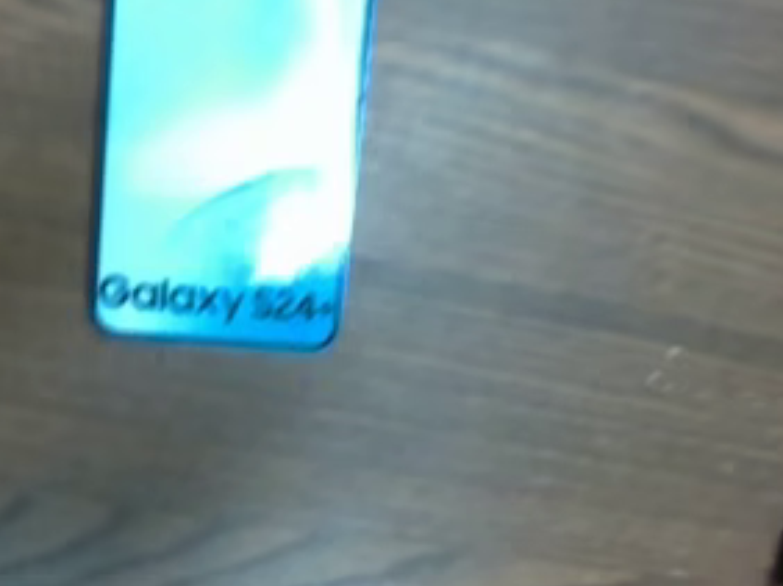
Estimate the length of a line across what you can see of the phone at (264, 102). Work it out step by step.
Actual size ≈ 7.3 cm
Opposite edges: (106, 89), (361, 110)
Apparent size = √((361 − 106)² + (110 − 89)²) = 256 px
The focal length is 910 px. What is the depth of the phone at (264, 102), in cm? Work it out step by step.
Depth = focal length × actual size / apparent size = 910 × 7.3 / 256 = 25.9 cm
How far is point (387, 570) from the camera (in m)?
0.30
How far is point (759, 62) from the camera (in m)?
0.29
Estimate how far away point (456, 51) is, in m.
0.28
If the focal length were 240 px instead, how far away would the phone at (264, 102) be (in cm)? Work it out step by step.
Depth = focal length × actual size / apparent size = 240 × 7.3 / 256 = 6.8 cm
